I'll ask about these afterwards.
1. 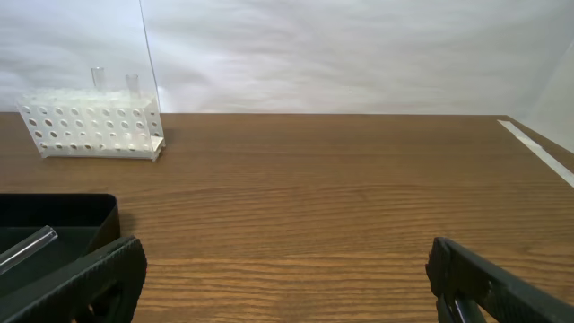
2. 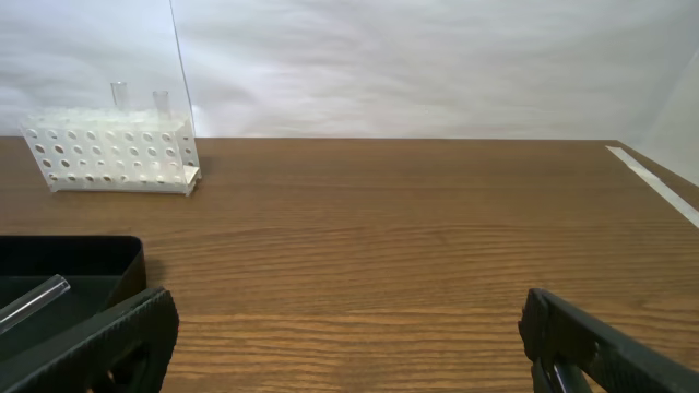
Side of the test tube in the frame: left.
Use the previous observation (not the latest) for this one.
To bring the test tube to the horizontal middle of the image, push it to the right.
